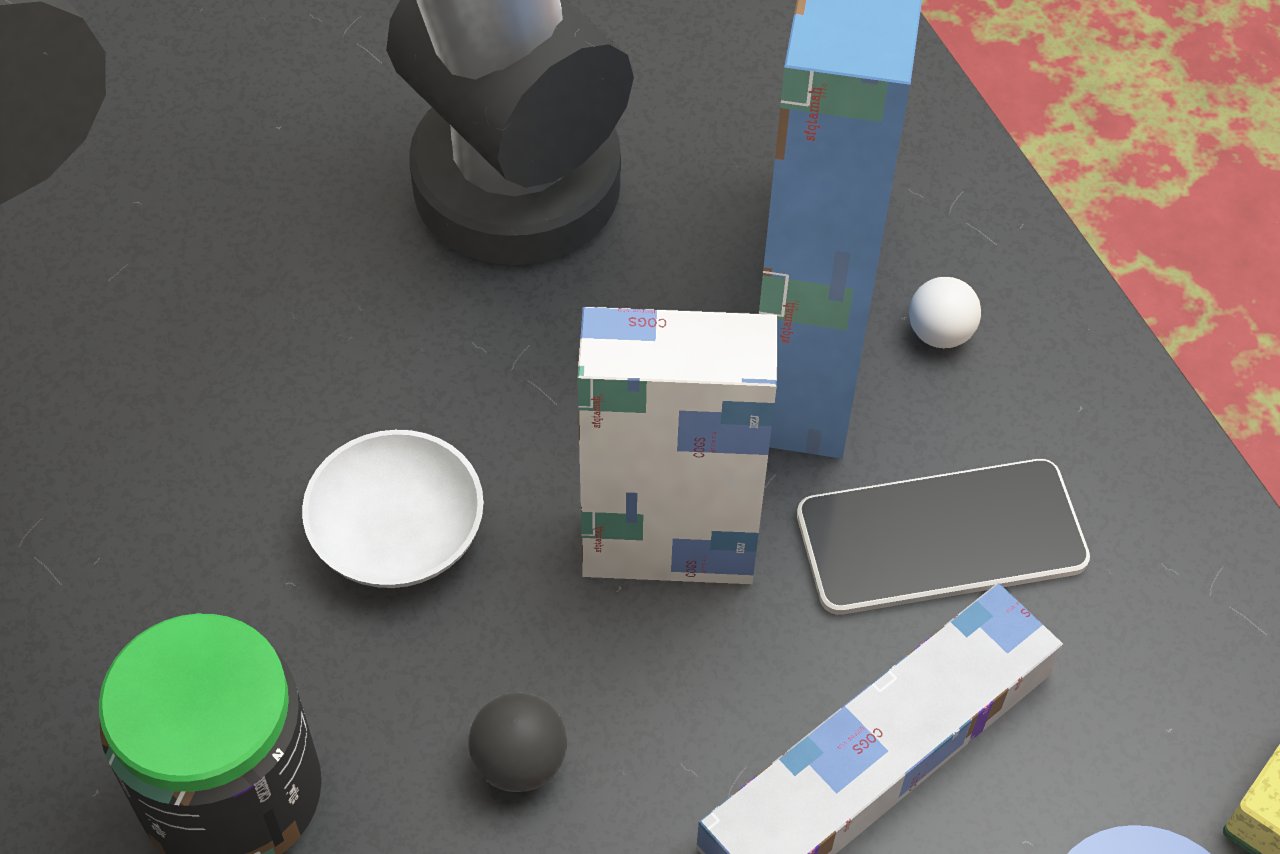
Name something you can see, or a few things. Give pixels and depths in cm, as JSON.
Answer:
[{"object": "jar", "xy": [210, 738], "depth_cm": 87.0}, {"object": "phone", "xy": [941, 536], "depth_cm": 104.8}]

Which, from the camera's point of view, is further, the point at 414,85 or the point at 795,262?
the point at 414,85

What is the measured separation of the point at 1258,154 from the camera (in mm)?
2332

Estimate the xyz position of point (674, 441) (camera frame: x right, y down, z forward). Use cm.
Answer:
(1.6, 0.7, 92.8)

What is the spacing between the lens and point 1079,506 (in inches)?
42.08

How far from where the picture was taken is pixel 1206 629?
102.9 centimetres

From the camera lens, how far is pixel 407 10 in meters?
1.078

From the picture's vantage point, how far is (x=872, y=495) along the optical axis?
3.483 ft

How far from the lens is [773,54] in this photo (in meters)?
1.247

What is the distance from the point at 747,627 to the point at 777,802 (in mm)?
117

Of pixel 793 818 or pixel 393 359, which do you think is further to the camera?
pixel 393 359

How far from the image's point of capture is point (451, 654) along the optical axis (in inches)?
40.01

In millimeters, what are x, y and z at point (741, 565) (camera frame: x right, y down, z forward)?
(52, 71, 1023)

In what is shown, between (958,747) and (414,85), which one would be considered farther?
(414,85)

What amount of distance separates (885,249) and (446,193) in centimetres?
25.7

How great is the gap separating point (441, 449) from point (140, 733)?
249 mm

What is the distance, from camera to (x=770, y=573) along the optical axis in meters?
1.044

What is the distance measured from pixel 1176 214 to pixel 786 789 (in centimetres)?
150.6
